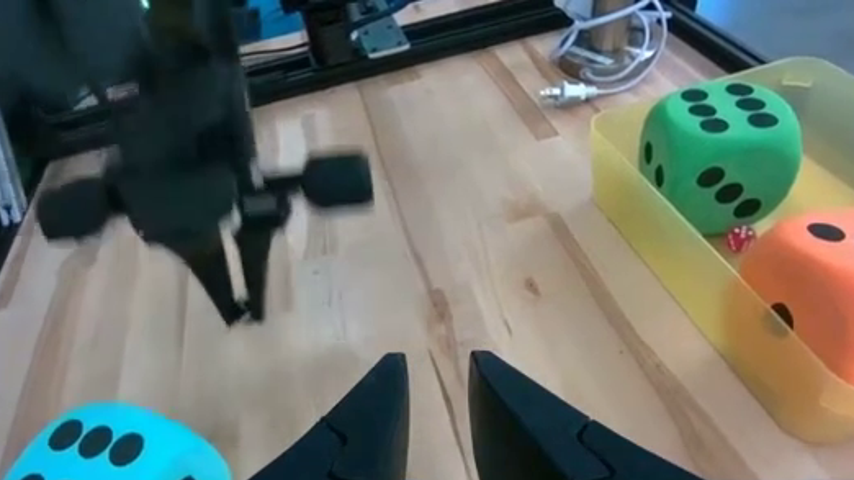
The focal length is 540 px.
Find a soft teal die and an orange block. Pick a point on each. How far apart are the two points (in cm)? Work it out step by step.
Soft teal die: pixel (112, 448), depth ≈ 25.3 cm
Orange block: pixel (831, 269), depth ≈ 24.1 cm
Gap in the image plane ≈ 34.5 cm
Depth gap = 25.3 - 24.1 = 1.2 cm
Distance = sqrt(gap in the image plane^2 + depth gap^2) = sqrt(34.5^2 + 1.2^2) = 34.5 cm
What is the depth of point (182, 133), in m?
0.250
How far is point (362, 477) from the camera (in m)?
0.061
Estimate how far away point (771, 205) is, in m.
0.357
